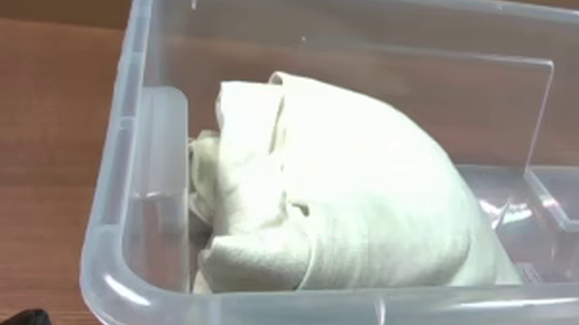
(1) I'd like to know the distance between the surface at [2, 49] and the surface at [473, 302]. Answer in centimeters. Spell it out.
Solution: Forty-eight centimetres.
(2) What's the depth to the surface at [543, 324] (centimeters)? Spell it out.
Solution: Seventeen centimetres.
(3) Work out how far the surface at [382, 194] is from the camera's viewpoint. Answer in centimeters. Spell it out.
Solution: Twenty-eight centimetres.
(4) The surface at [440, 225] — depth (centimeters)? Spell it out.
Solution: Twenty-eight centimetres.
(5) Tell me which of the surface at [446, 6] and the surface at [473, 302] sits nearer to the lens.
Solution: The surface at [473, 302].
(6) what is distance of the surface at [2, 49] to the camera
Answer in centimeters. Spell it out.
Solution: Fifty-three centimetres.
